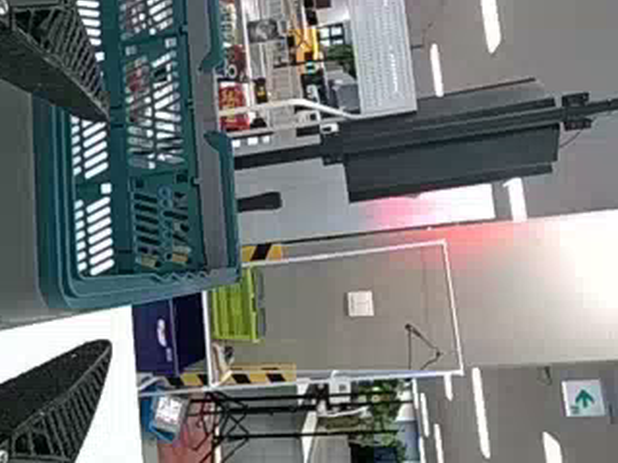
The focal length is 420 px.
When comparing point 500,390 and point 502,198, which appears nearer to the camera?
point 502,198

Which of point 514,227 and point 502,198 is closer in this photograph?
point 514,227

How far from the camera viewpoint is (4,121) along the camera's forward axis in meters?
0.20

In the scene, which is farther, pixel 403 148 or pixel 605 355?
pixel 605 355

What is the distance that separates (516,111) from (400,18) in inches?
20.37

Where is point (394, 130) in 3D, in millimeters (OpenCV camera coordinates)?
(285, -341, 1443)

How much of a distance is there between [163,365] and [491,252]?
1607mm

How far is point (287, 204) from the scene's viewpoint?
2.25 metres

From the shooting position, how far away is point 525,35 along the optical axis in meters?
3.62

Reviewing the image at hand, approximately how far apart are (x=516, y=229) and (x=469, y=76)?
10.371ft

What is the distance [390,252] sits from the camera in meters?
2.18

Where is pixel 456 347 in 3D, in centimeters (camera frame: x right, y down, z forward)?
(69.7, 55.5, 205.9)

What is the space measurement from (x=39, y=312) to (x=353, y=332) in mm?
2059

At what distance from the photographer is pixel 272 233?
2.26 m

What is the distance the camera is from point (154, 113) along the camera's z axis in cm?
50.2

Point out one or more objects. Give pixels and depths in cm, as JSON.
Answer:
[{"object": "basket", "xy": [61, 192], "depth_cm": 19.7}]

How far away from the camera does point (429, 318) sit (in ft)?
6.97

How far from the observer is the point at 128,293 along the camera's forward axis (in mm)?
251
